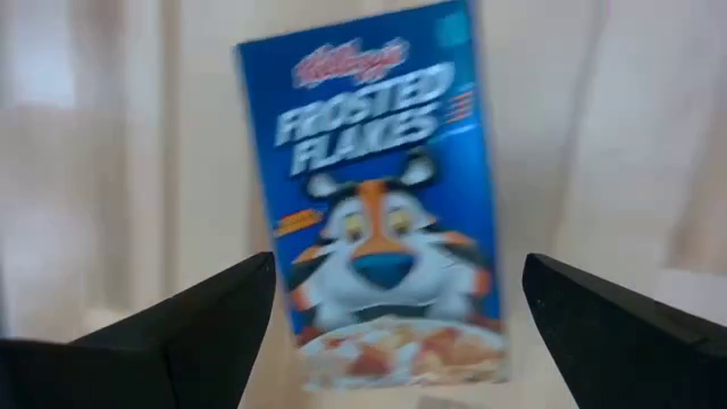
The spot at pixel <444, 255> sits 101 millimeters from the camera.
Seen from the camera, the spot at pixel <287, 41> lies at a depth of 95 millimeters.
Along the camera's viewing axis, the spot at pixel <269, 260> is 100 millimeters out.
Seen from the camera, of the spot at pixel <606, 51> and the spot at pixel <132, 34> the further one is the spot at pixel <132, 34>.
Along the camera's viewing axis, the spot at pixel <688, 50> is 130 millimeters out.
